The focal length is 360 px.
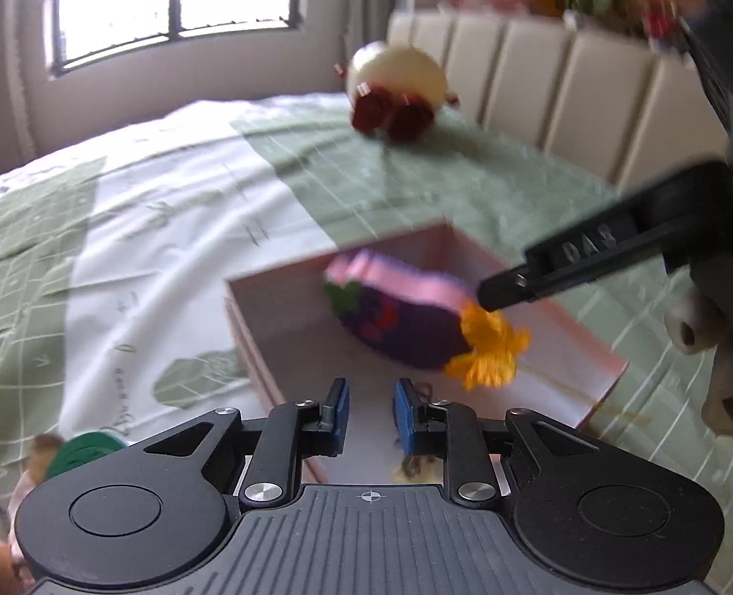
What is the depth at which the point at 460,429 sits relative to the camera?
85 millimetres

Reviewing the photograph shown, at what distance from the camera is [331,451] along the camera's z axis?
0.317 feet

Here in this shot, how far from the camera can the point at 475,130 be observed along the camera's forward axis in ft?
2.518

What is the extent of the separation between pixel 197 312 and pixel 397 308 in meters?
0.178

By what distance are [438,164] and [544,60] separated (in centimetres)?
36.1

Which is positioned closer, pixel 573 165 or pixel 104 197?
pixel 104 197

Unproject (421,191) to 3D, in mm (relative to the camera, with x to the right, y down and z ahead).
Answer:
(78, -151, 498)

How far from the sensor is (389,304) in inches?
9.14

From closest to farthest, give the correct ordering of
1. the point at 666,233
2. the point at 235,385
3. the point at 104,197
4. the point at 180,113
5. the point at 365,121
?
1. the point at 666,233
2. the point at 235,385
3. the point at 104,197
4. the point at 365,121
5. the point at 180,113

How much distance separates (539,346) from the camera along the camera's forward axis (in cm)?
25.1

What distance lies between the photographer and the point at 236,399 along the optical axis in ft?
0.763

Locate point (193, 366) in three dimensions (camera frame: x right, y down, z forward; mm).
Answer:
(-132, 52, 250)

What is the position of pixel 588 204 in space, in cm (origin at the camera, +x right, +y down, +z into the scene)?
(38.8, -16.3, 53.3)

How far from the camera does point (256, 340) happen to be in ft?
0.867

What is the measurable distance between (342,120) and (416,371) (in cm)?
70.8

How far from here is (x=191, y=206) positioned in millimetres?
433

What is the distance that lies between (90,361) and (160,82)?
1824 mm

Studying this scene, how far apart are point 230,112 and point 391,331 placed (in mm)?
876

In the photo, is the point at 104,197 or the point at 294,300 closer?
the point at 294,300

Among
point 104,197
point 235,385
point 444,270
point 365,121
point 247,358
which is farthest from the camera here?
point 365,121

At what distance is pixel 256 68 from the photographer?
1583 millimetres

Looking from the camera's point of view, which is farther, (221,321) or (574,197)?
(574,197)

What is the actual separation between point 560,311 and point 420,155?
1.559 feet
